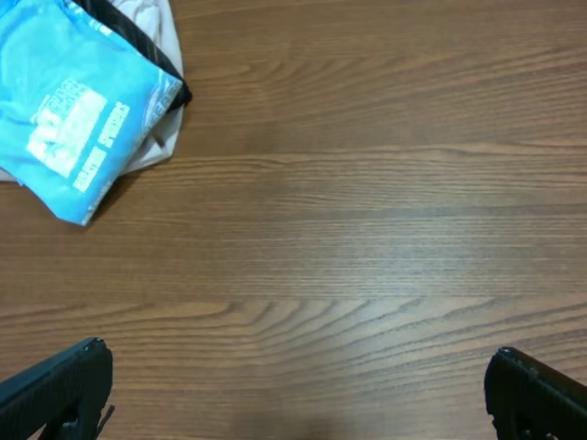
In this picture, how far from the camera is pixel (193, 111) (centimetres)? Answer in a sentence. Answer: The picture puts pixel (193, 111) at a depth of 46.5 cm.
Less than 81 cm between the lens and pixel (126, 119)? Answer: yes
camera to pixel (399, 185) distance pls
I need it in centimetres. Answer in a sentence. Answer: The camera depth at pixel (399, 185) is 41.2 cm.
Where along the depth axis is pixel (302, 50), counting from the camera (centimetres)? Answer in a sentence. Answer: The distance between the lens and pixel (302, 50) is 47.8 cm.
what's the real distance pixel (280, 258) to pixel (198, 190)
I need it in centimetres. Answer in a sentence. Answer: The vector from pixel (280, 258) to pixel (198, 190) has a length of 11.9 cm.
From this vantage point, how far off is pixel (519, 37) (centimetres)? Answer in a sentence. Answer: The depth of pixel (519, 37) is 45.5 cm.
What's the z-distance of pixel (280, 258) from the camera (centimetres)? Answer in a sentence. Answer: From the lens, pixel (280, 258) is about 40.0 cm away.
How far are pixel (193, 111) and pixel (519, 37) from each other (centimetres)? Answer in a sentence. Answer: Measured in 3D, the distance from pixel (193, 111) to pixel (519, 37) is 39.0 cm.
